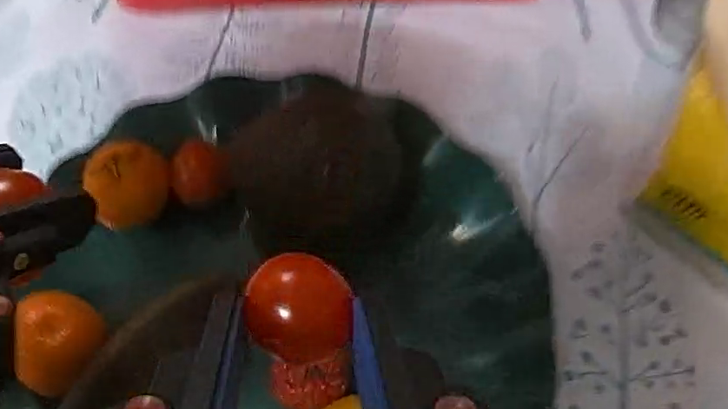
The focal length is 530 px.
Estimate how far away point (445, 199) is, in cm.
21.6
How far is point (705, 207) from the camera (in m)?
0.171
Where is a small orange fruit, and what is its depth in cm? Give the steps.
Position in the image: (128, 177)
Opposite edges: (117, 141), (136, 225)
Apparent size = sqrt((136 - 117)^2 + (225 - 141)^2) = 86 px
Real size ≈ 3.8 cm
Depth = focal length * real size / apparent size = 530 * 3.8 / 86 = 23.4 cm
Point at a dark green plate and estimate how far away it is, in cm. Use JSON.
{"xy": [456, 275], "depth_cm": 20.6}
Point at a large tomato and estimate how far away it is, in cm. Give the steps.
Position in the image: (296, 310)
Opposite edges: (297, 253), (297, 363)
Apparent size = 363 - 253 = 110 px
Real size ≈ 2.7 cm
Depth = focal length * real size / apparent size = 530 * 2.7 / 110 = 13.0 cm
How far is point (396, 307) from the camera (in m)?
0.208
